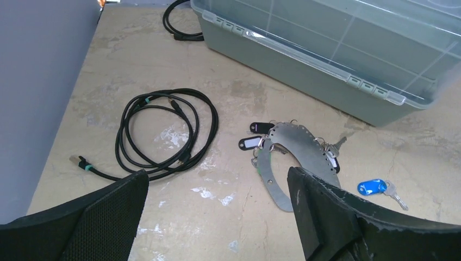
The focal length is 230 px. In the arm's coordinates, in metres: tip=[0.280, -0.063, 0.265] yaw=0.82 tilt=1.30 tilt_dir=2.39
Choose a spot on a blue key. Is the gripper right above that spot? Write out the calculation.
Blue key: pixel (372, 187)
Where the gripper would land: (228, 217)
Gap right in the picture ≈ 0.241 m
Gap up in the picture ≈ 0.047 m
Picture right, in the arm's axes = (cos(yaw), sin(yaw)) = (cos(0.82), sin(0.82)) = (0.682, 0.731)
Picture up, in the arm's axes = (-sin(yaw), cos(yaw)) = (-0.731, 0.682)
Move = gap right × picture right + gap up × picture up = 0.241 × (0.682, 0.731) + 0.047 × (-0.731, 0.682) = (0.130, 0.208) m
New position = tip + move = (0.280, -0.063) + (0.130, 0.208) = (0.410, 0.145) m
Distance to move = √(0.130² + 0.208²) = 0.245 m
Lined up (within 0.02 m)? 0.245 ≥ 0.02, so no
